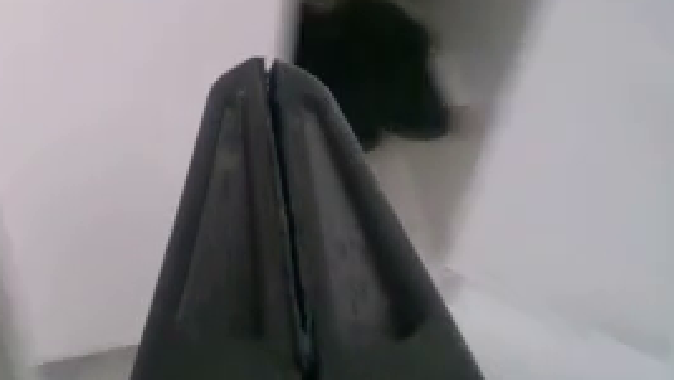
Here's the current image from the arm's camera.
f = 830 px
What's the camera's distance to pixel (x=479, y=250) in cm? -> Roughly 88.6 centimeters.
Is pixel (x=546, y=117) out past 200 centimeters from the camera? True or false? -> False.
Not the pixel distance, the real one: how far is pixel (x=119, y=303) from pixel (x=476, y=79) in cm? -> Roughly 39.1 centimeters.
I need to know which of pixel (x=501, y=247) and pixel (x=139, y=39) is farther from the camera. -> Pixel (x=501, y=247).
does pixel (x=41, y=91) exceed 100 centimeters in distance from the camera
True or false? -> False.
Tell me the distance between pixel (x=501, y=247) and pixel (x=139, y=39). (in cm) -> Roughly 47.3 centimeters.
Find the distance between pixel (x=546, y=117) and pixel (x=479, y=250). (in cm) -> Roughly 19.6 centimeters.
